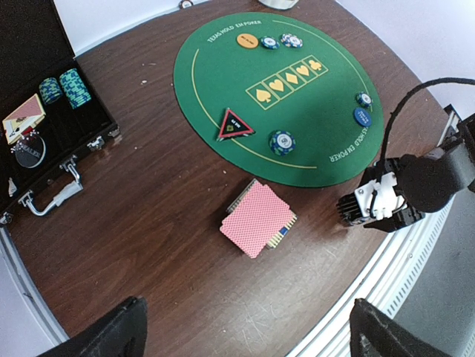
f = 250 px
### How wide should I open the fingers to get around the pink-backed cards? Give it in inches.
3.7 in.

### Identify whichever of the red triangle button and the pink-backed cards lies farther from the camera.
The red triangle button.

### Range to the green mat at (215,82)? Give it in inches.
17.7 in.

